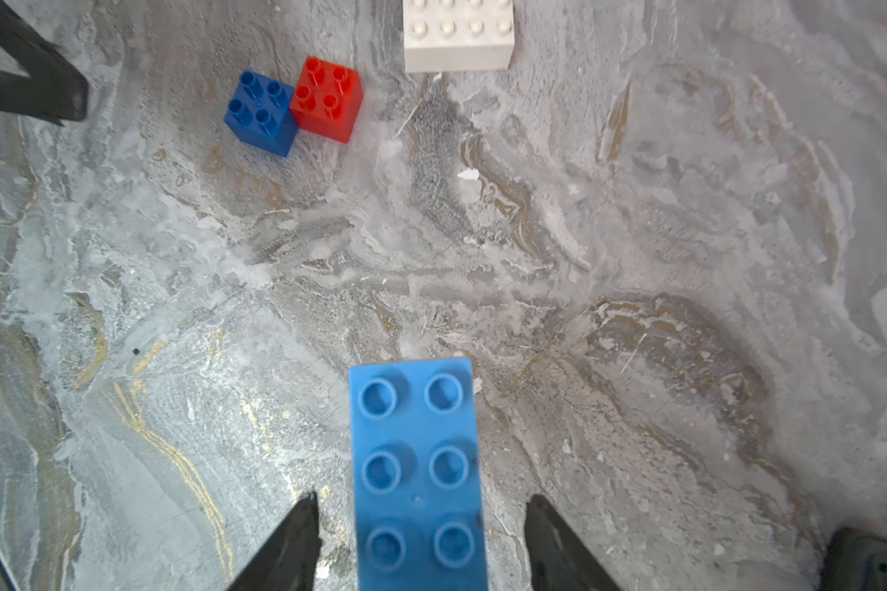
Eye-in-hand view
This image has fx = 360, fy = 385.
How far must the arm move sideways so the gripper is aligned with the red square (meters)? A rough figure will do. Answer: 0.06 m to the left
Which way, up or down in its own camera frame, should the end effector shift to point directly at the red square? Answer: up
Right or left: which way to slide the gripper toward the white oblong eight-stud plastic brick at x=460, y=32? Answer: right
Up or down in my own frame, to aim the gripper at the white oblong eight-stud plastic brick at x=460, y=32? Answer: up
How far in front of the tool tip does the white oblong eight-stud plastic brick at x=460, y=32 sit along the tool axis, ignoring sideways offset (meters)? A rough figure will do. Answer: 0.19 m
